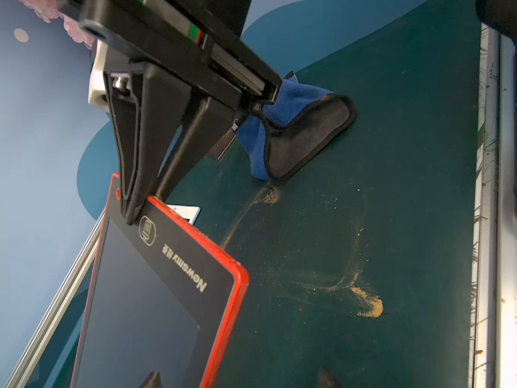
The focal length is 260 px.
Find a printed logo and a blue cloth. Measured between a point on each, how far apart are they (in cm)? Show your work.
Printed logo: at (146, 229), depth ≈ 13.4 cm
Blue cloth: at (295, 138), depth ≈ 39.6 cm
Offset across the image ≈ 18.9 cm
Depth offset = 39.6 − 13.4 = 26.2 cm
Straight-line distance = √(offset across the image² + depth offset²) = √(18.9² + 26.2²) = 32.3 cm
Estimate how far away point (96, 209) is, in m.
0.640
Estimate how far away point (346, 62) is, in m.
0.439
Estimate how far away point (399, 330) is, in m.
0.220
